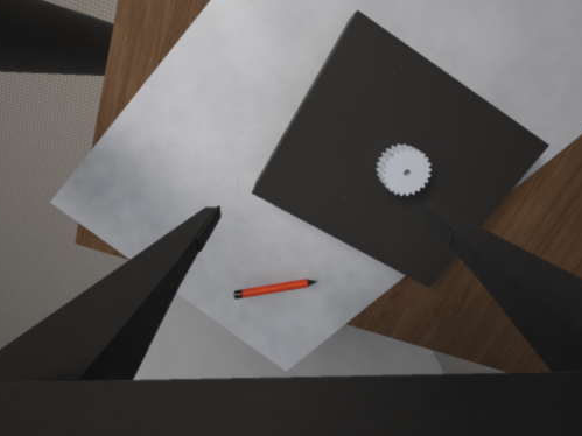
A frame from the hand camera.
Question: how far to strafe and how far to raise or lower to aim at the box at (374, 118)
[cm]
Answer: 6.1 to the right; 3.4 up

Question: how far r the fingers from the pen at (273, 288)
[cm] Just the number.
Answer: 25.0

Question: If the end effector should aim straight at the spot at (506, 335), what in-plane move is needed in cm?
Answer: 27.9 to the right; 26.7 down

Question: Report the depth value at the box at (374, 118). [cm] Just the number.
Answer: 29.4

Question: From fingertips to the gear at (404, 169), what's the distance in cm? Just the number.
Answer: 14.8

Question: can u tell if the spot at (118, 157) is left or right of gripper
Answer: left

